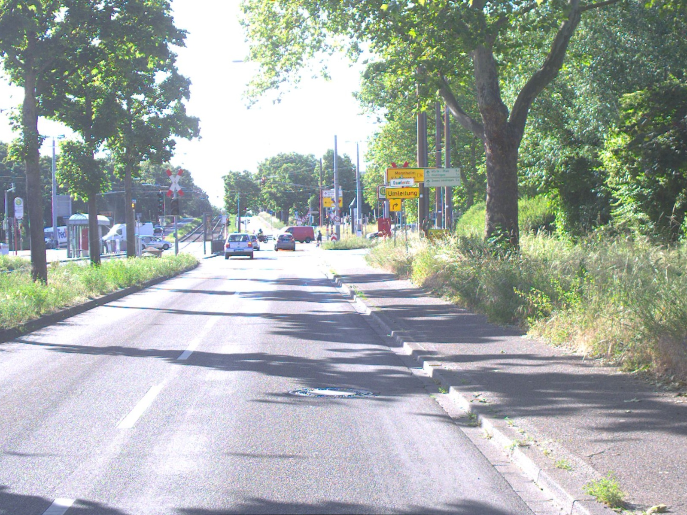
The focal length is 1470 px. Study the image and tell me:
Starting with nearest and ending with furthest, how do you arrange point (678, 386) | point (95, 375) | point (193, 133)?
point (678, 386)
point (95, 375)
point (193, 133)

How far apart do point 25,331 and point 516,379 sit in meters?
9.72

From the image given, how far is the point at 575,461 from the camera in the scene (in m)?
9.18

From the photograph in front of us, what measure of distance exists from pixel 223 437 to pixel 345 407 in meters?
2.04

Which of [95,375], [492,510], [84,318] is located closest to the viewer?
[492,510]

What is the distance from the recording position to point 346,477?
29.7 ft

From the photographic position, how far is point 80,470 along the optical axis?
9.26 m

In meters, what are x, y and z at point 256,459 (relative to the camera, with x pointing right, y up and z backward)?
(-0.57, -1.33, -9.73)

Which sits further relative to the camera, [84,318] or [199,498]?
[84,318]

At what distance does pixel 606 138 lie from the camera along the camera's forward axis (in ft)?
142

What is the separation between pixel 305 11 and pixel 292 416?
22113 millimetres

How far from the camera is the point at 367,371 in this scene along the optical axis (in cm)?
1570

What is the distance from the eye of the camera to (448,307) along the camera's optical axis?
26167mm

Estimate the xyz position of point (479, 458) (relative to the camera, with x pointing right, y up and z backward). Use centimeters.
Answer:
(91, -132, -980)

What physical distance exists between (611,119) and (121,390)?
31554 mm

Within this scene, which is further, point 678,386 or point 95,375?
point 95,375

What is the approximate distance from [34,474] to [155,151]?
43.5 metres

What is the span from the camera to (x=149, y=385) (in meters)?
14.2

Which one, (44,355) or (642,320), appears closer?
(642,320)

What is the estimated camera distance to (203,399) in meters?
13.1

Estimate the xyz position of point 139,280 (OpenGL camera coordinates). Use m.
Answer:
(-5.31, -0.61, -38.18)

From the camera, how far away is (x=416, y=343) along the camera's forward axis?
19128mm

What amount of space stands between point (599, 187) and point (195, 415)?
41.3 meters
